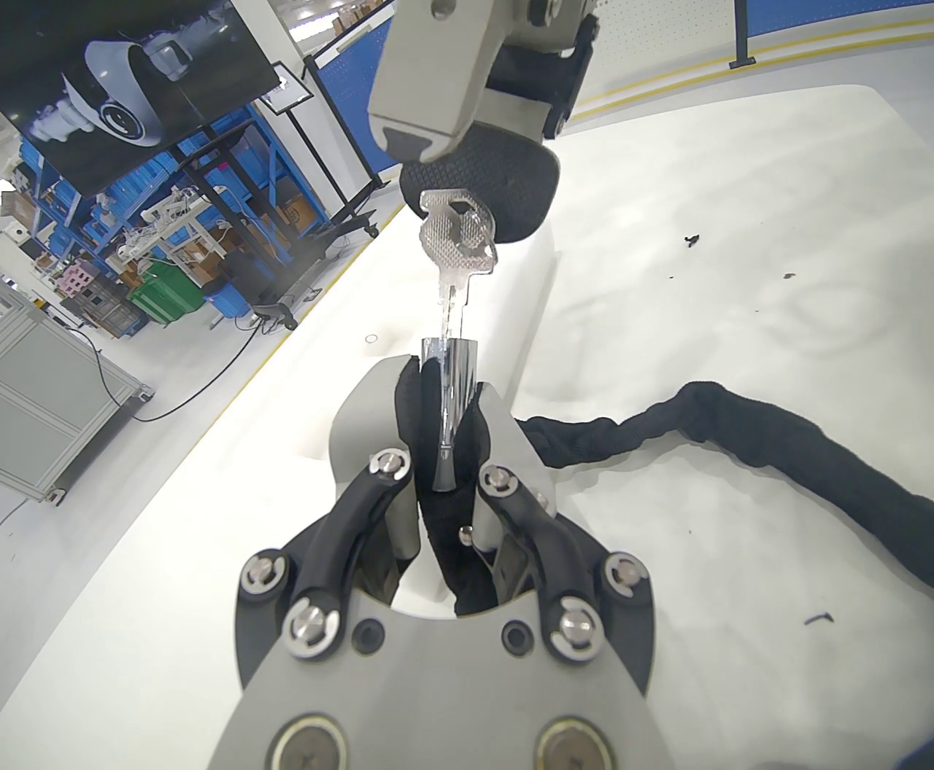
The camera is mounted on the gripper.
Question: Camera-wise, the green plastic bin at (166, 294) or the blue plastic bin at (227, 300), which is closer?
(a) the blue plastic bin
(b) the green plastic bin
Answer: (a)

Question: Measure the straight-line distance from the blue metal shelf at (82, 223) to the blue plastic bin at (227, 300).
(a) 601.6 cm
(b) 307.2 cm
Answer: (b)

